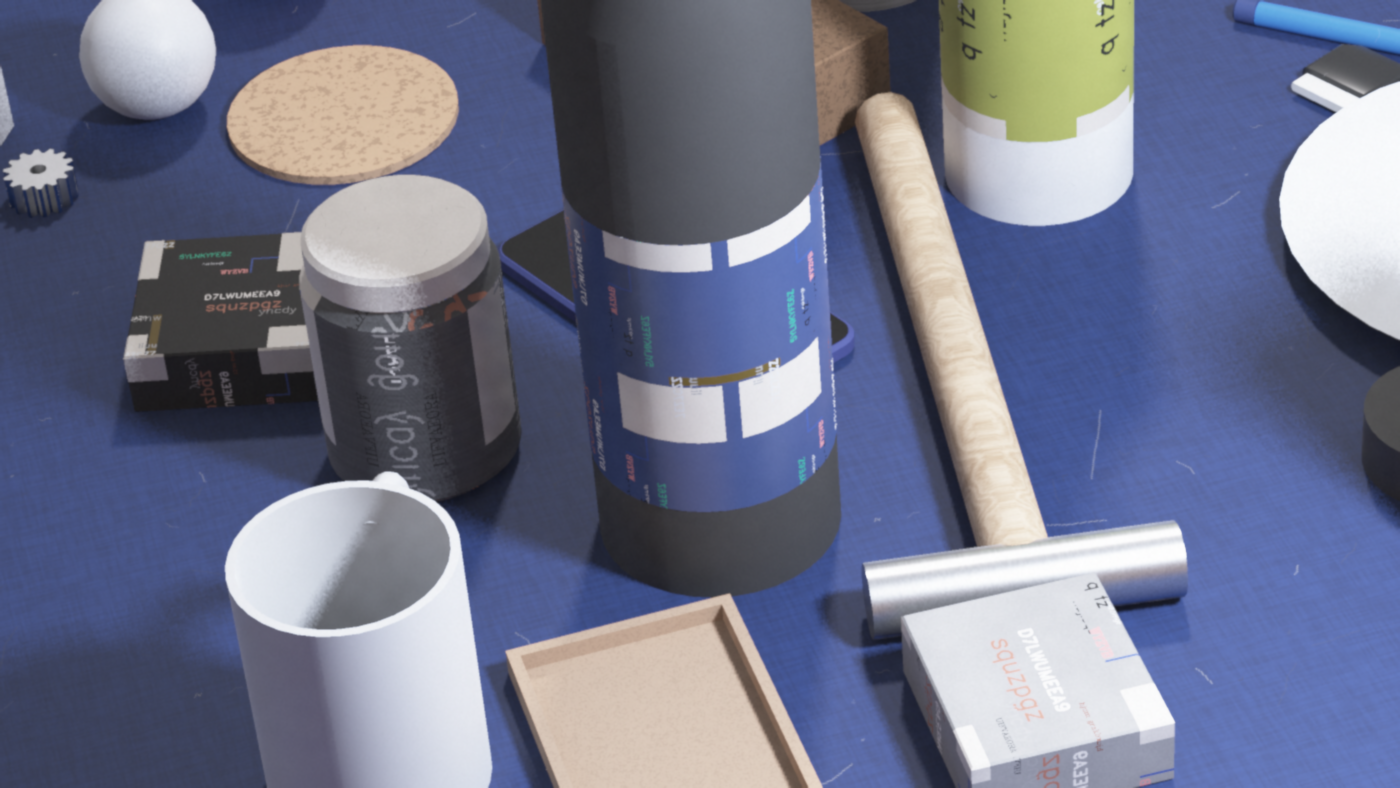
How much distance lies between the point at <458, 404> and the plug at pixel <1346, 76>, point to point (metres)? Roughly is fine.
Roughly 0.4m.
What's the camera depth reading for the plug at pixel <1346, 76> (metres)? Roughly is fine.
Roughly 1.5m.
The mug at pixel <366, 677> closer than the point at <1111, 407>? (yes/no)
Yes.
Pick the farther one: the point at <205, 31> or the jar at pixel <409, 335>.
The point at <205, 31>.
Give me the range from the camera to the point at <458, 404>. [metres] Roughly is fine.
Roughly 1.3m.
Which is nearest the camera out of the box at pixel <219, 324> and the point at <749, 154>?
The point at <749, 154>.
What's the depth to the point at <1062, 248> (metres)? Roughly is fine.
Roughly 1.5m.
